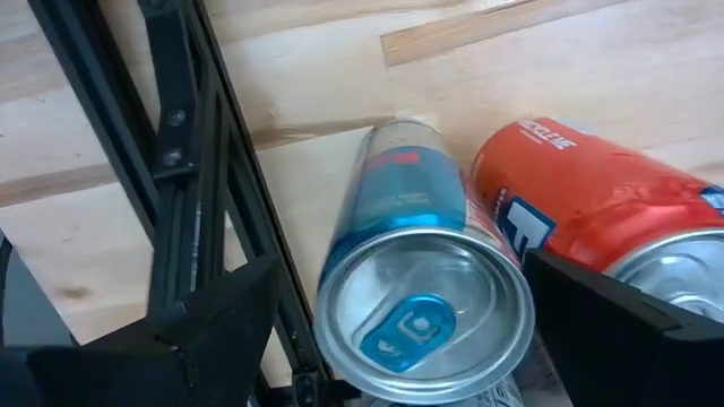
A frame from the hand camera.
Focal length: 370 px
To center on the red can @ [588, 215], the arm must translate right.
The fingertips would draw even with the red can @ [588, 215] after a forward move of 9 mm.
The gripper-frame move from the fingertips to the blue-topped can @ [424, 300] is 6 mm right, 0 mm down and 15 mm back.
